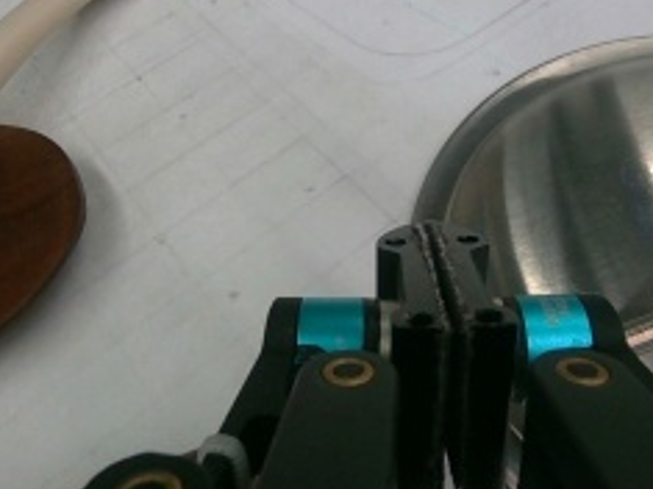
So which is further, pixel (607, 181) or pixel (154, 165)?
pixel (154, 165)
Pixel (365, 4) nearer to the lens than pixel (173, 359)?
no
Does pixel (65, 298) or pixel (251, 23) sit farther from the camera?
pixel (251, 23)
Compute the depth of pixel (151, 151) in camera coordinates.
18.0 centimetres
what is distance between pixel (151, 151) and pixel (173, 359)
6.7 centimetres
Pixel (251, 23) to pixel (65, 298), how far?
10.6 centimetres
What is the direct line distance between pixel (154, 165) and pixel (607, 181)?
12.2 centimetres
